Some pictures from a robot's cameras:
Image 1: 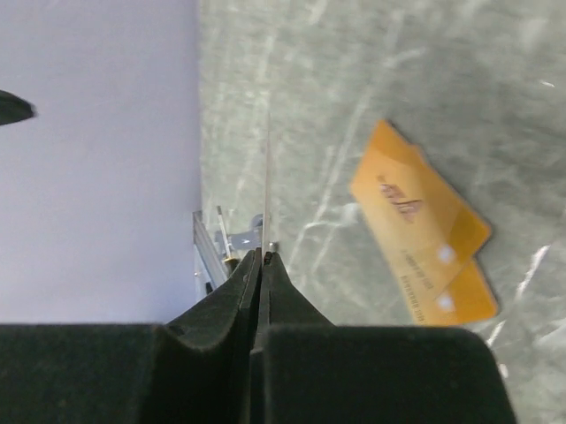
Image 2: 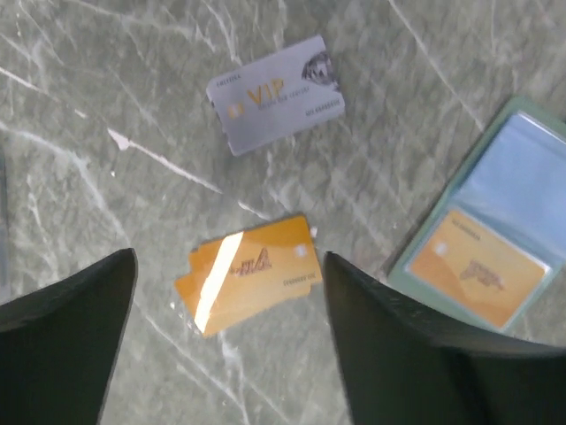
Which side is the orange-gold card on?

right

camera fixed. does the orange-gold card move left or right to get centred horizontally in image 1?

left

